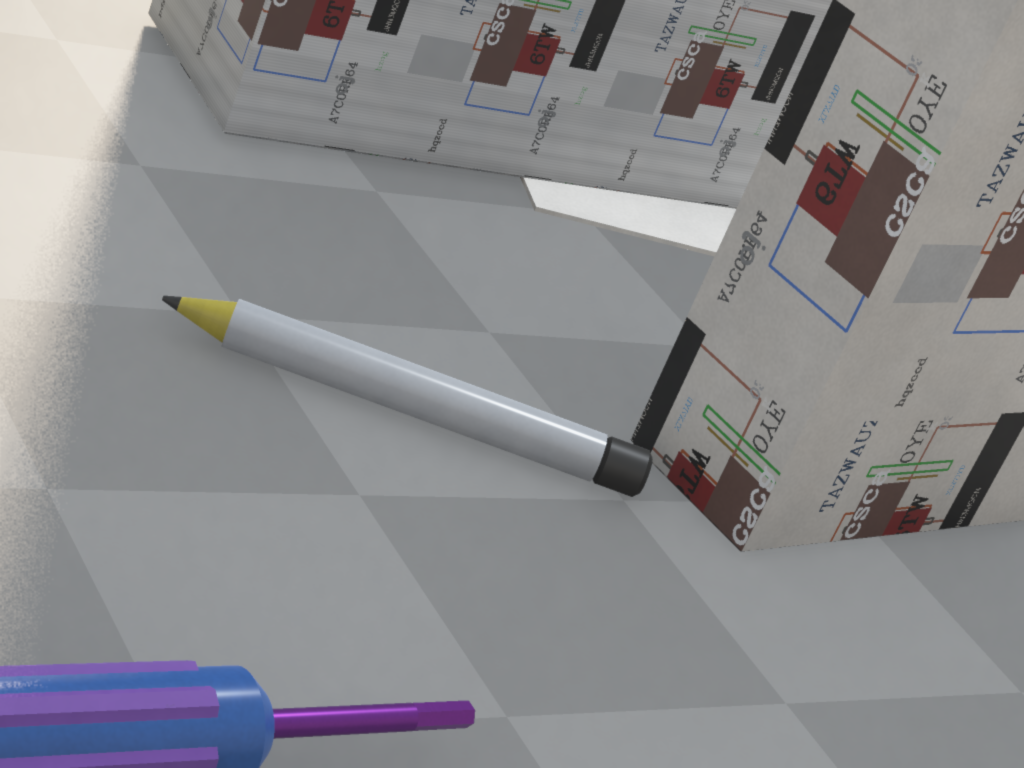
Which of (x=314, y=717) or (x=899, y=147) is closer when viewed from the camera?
(x=314, y=717)

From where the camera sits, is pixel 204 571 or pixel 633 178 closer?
pixel 204 571

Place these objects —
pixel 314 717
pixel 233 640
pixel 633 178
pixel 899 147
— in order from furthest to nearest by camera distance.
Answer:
pixel 633 178, pixel 899 147, pixel 233 640, pixel 314 717

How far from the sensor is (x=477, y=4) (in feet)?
1.622

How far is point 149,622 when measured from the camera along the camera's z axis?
33.1cm

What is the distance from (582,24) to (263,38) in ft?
0.251

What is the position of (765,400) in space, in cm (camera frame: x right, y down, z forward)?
(4.6, 0.3, 40.7)

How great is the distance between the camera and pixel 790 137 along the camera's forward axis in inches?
15.78

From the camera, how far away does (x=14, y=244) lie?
1.358 feet

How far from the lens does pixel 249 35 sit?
0.479 metres

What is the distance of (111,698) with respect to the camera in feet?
0.936

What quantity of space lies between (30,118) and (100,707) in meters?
0.208

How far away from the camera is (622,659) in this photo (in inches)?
14.52

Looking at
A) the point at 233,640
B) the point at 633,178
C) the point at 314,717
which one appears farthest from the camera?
the point at 633,178

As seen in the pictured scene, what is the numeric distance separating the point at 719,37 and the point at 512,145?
0.056 meters

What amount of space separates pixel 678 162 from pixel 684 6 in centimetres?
4.3

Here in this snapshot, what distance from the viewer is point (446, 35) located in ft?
1.626

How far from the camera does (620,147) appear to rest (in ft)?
1.752

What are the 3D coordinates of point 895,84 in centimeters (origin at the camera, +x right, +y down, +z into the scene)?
(6.6, -5.1, 38.2)

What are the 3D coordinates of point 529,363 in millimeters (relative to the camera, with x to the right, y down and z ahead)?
(4, -4, 449)

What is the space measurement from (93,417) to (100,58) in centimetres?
15.2

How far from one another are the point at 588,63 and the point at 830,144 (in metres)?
0.132
